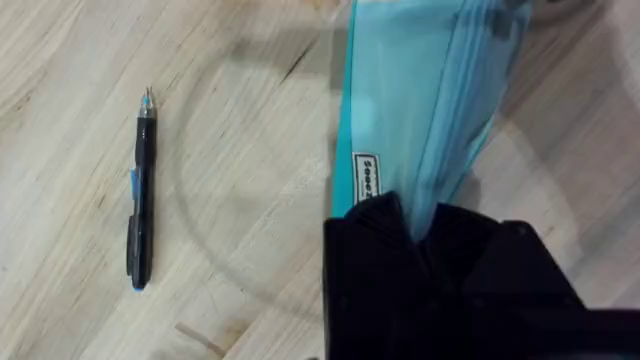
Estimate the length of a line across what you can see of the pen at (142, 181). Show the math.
Physical size ~ 14.8 cm
Endpoints: (137, 290), (148, 87)
Size in the image = sqrt((148 - 137)**2 + (290 - 87)**2) = 203 px
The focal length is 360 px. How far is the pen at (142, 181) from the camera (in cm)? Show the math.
Distance = focal length * physical size / size in the image = 360 * 14.8 / 203 = 26.2 cm
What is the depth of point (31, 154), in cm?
26.9
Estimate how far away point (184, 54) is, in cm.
25.0
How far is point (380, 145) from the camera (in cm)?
20.2
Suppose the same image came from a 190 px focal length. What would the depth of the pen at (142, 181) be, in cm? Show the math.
Distance = focal length * physical size / size in the image = 190 * 14.8 / 203 = 13.9 cm
